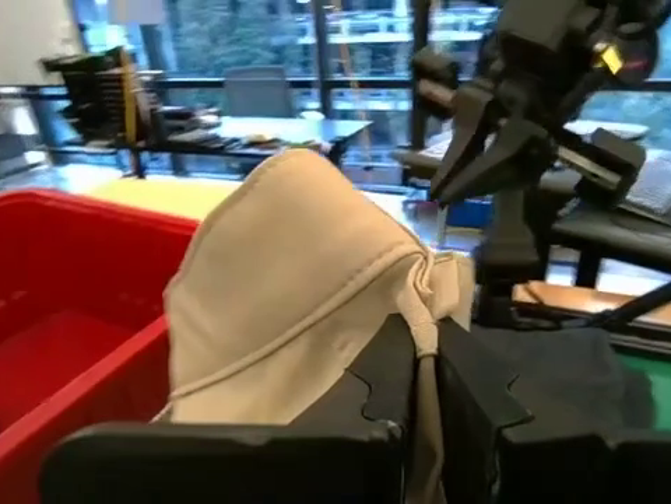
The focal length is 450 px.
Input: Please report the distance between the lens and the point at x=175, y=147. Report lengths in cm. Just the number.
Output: 233.8
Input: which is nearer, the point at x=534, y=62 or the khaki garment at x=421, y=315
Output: khaki garment at x=421, y=315
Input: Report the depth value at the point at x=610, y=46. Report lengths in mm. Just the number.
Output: 280
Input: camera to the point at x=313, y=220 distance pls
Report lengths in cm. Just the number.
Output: 12.9
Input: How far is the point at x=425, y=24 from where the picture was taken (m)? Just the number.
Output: 1.033
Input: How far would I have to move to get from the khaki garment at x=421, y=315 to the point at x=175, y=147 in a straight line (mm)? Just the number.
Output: 2445
